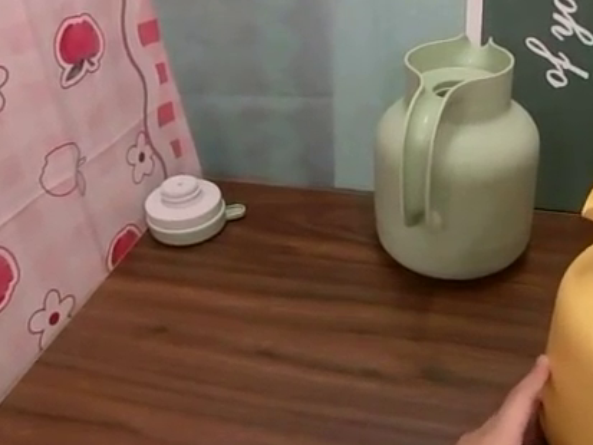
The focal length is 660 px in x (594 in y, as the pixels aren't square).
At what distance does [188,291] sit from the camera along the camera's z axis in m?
0.71

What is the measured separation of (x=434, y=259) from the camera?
2.094 feet

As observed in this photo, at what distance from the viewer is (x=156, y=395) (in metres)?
0.61

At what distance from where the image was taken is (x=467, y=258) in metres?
0.64

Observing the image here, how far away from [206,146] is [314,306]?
29.2 cm

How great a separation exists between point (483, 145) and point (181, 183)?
0.34m

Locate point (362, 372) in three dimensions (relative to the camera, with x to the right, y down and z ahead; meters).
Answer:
(0.058, 0.141, 0.594)

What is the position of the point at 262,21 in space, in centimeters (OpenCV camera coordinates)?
(-3.7, -24.0, 69.0)

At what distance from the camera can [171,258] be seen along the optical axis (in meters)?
0.76

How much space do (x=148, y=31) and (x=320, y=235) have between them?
319 millimetres

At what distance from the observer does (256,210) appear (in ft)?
2.67

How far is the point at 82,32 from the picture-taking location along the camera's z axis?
2.040 ft

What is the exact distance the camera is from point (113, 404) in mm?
607

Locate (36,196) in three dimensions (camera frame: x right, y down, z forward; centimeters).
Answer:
(-23.5, -2.8, 62.0)

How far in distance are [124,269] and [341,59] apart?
0.35m

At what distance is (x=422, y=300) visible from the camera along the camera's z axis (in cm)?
65.4

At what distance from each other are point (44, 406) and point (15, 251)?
0.15 meters
